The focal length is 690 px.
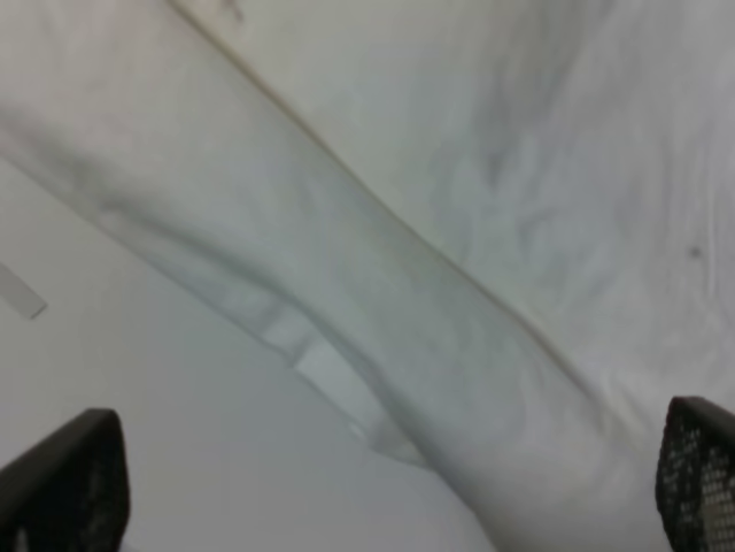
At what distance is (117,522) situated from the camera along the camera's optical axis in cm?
11.7

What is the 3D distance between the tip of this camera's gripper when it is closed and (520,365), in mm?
127

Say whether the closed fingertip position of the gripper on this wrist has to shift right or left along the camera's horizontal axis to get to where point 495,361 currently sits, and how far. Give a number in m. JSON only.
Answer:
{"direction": "right", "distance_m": 0.040}

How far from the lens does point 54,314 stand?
26.8 centimetres

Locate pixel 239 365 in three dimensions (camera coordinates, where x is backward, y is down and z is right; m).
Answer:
(-0.259, 0.031, -0.047)

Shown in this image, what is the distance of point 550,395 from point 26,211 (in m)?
0.201

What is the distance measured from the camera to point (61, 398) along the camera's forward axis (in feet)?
0.908

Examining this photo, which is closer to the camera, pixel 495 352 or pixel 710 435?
pixel 710 435

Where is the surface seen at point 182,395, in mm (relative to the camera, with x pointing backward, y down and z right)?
(-265, 44, -70)

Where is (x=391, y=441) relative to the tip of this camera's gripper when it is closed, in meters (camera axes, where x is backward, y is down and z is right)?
(-0.133, 0.028, 0.005)

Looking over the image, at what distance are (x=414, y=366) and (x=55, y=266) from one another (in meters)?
0.139

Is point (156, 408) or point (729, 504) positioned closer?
point (729, 504)

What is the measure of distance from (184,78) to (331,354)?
0.106 meters

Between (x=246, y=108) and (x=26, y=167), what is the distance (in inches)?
3.43

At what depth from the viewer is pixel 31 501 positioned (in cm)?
9.1

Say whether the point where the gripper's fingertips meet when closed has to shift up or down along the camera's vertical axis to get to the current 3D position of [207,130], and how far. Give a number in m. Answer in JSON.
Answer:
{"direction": "up", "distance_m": 0.081}

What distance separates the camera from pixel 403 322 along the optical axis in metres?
0.240

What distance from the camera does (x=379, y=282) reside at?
0.238m

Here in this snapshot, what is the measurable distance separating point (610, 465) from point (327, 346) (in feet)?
0.349

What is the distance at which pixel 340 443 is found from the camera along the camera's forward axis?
257 mm

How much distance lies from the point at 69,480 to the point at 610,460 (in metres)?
0.193

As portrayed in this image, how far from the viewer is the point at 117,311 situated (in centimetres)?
26.2

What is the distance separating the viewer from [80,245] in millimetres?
258

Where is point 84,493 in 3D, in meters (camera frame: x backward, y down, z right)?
(-0.105, 0.032, -0.042)

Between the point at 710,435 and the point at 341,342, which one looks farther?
the point at 341,342
